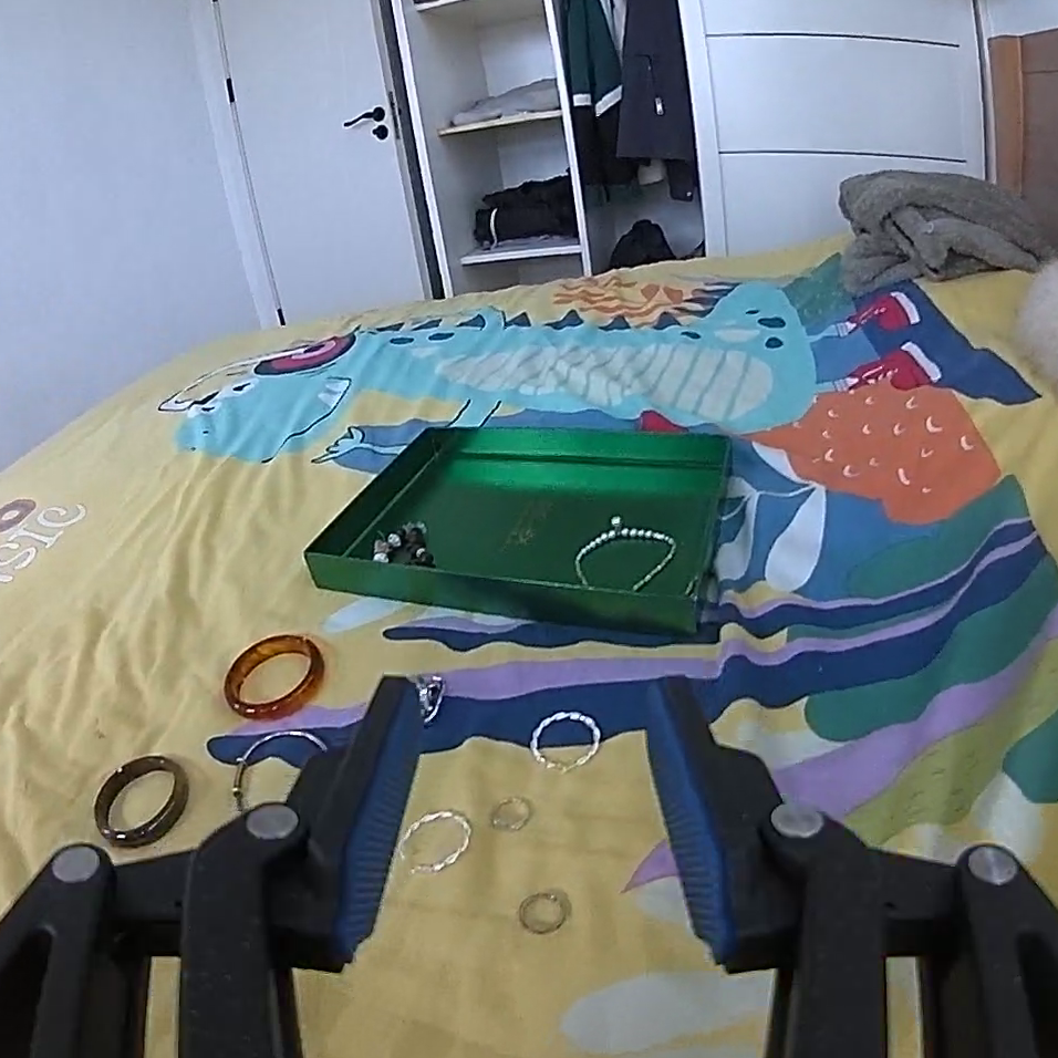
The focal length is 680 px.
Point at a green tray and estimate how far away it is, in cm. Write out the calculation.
Pixel: (509, 502)
Opposite edges: (355, 498), (714, 537)
Apparent span = √((714 - 355)² + (537 - 498)²) = 361 px
Real span ≈ 30.3 cm
Depth = focal length · real span / apparent span = 680 · 30.3 / 361 = 57.1 cm
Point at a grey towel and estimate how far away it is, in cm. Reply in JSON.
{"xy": [921, 224], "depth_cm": 70.9}
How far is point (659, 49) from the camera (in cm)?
133.2
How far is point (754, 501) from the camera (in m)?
0.50
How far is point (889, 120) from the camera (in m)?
1.24
